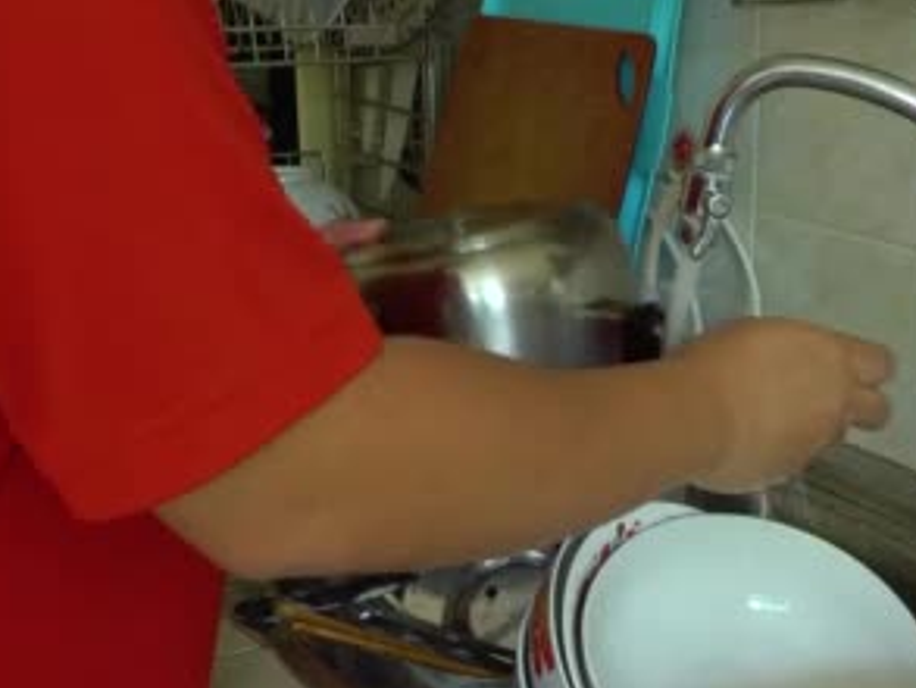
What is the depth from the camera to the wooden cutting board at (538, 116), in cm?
138.0
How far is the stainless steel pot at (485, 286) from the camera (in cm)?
104.5
